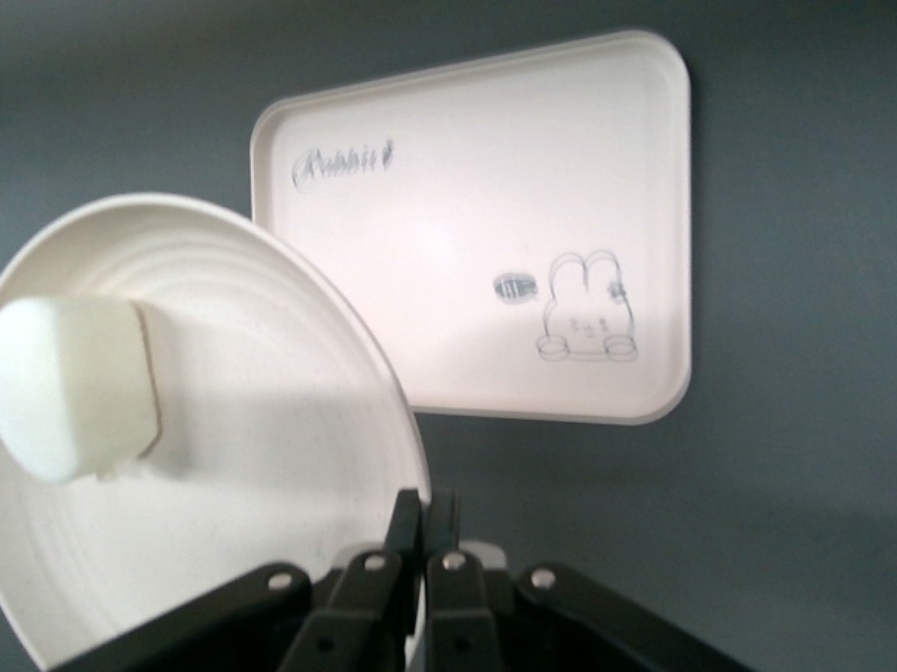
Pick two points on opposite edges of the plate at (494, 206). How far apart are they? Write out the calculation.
True size ≈ 22.5 cm
Edge pixels: (469, 63), (473, 413)
Apparent size = √((473 - 469)² + (413 - 63)²) = 350 px
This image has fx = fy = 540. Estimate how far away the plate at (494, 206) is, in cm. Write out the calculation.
Distance = focal length · true size / apparent size = 540 · 22.5 / 350 = 34.7 cm
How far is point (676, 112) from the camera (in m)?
0.300
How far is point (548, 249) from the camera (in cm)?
33.2
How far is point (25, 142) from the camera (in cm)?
50.5
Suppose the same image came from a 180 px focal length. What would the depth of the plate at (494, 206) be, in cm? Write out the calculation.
Distance = focal length · true size / apparent size = 180 · 22.5 / 350 = 11.6 cm
